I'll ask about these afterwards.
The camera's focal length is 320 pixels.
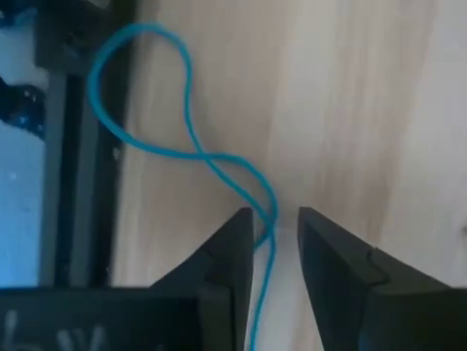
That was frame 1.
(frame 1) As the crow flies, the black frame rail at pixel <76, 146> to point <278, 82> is 0.070 m.
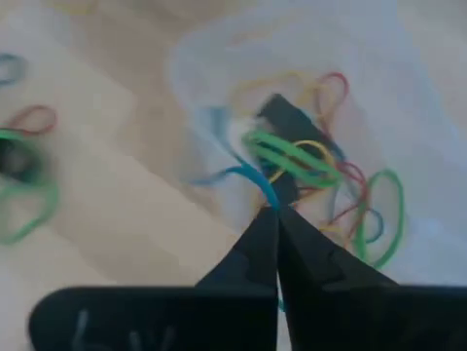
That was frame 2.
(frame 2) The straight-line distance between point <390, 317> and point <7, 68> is 0.374 m.
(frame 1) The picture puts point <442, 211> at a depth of 0.109 m.
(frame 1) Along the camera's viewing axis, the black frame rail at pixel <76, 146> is 0.106 m out.
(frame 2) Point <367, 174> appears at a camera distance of 0.249 m.
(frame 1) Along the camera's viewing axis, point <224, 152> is 0.109 m out.
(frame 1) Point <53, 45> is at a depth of 0.098 m.
